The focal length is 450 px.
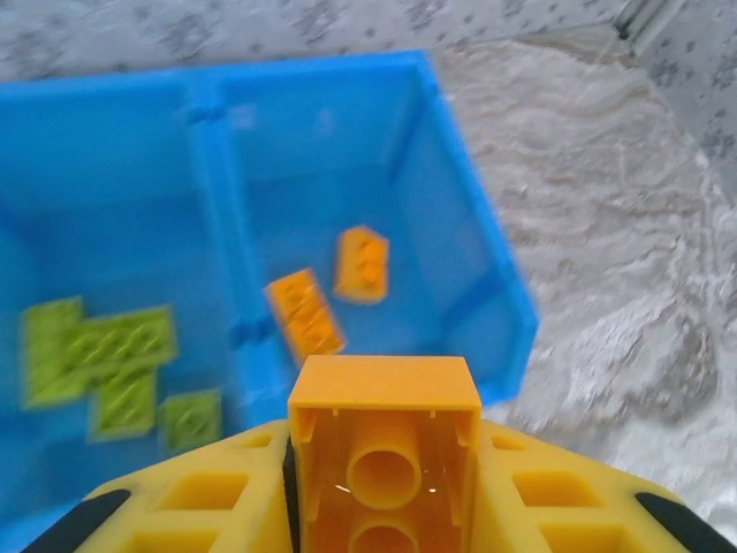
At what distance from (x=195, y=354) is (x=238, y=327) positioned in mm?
117

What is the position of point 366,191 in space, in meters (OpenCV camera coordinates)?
(-0.006, -0.073, 0.390)

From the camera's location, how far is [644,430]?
0.35 metres

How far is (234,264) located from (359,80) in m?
0.16

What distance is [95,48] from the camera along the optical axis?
36.1 cm

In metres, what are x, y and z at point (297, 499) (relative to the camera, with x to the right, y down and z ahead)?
(-0.013, 0.037, 0.075)

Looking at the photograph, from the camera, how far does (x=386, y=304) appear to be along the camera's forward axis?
354mm

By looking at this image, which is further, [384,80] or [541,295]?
[541,295]

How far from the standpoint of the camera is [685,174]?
472mm

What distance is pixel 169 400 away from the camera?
28.0 centimetres

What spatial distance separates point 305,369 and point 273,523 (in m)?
0.03

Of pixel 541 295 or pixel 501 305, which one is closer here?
pixel 501 305

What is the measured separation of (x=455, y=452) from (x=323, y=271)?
0.936ft

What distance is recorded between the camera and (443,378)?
0.266 feet

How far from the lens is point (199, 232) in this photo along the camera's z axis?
34.9 cm

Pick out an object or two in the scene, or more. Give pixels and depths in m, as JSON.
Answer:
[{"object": "orange lego", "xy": [384, 400], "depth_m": 0.073}]

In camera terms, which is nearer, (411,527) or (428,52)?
(411,527)

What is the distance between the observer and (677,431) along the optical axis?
1.179 feet
